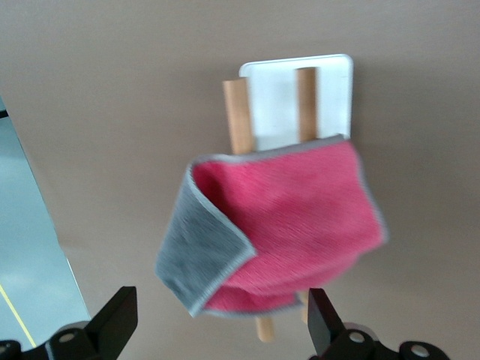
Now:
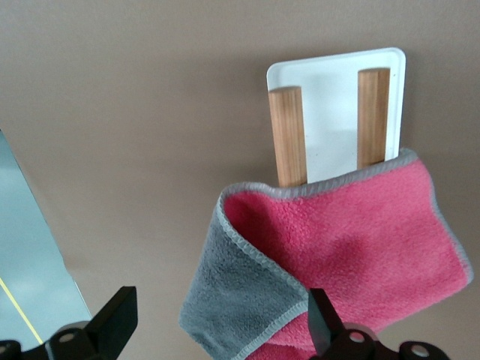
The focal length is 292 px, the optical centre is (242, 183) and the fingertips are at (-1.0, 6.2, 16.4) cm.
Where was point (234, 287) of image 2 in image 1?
[197, 236]
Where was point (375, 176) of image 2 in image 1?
[309, 150]
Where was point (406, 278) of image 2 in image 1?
[332, 232]
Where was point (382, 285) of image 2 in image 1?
[312, 236]
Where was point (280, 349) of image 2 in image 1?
[234, 290]
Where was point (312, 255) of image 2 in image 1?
[257, 209]
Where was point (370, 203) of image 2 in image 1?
[304, 171]
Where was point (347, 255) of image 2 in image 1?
[285, 210]
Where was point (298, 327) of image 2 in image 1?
[247, 270]
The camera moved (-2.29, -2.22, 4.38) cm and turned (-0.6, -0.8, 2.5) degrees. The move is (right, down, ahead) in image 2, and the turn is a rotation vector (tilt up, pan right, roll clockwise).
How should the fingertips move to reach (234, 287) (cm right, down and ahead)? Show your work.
Match in image 1: (197, 236)
Lens distortion: small
Corrected for the turn = (197, 236) rotated by (0.6, 0.8, -2.5) degrees = (204, 235)
Disparity in y = 235 − 287 = -52 px
Pixels from centre = 235 − 183 = 52 px
Depth = (focal length × move down − pixels from centre × move ahead) / disparity = (292 × (-2.22) − 52 × 4.38) / (-52) = (-648.24 − 227.76) / (-52) = -876 / (-52) = 16.8 cm
Right of the camera = (x − centre x) × depth / focal length = (234 − 242) × 16.8 / 292 = -0.5 cm
Down from the camera = (y − centre y) × depth / focal length = (287 − 183) × 16.8 / 292 = 6.0 cm
Offset = (right, down, depth) − fingertips = (-0.5, 6.0, 16.8) − (-1.0, 6.2, 16.4) = (0.5, -0.2, 0.4) cm
Between the fingers? yes
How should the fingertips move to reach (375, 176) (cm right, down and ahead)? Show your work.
Match in image 1: (309, 150)
Lens distortion: small
Corrected for the turn = (309, 150) rotated by (0.6, 0.8, -2.5) degrees = (312, 144)
Disparity in x = 312 − 375 = -63 px
Pixels from centre = 312 − 242 = 70 px
Depth = (focal length × move right − pixels from centre × move ahead) / disparity = (292 × (-2.29) − 70 × 4.38) / (-63) = (-668.68 − 306.6) / (-63) = -975.28 / (-63) = 15.5 cm
Right of the camera = (x − centre x) × depth / focal length = (375 − 242) × 15.5 / 292 = 7.1 cm
Down from the camera = (y − centre y) × depth / focal length = (176 − 183) × 15.5 / 292 = -0.4 cm
Offset = (right, down, depth) − fingertips = (7.1, -0.4, 15.5) − (-1.0, 6.2, 16.4) = (8.1, -6.6, -0.9) cm
Between the fingers? no
